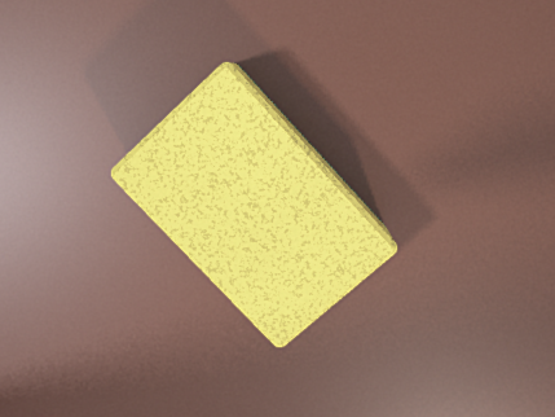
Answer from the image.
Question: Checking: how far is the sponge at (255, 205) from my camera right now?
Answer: 21.0cm

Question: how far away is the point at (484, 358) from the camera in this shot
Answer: 25.5cm

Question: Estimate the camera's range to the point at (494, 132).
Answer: 23.2cm

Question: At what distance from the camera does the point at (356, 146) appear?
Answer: 23.5cm

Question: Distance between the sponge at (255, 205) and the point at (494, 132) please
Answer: 10.2cm

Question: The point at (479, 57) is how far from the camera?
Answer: 22.5cm

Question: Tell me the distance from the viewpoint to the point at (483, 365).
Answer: 25.6cm

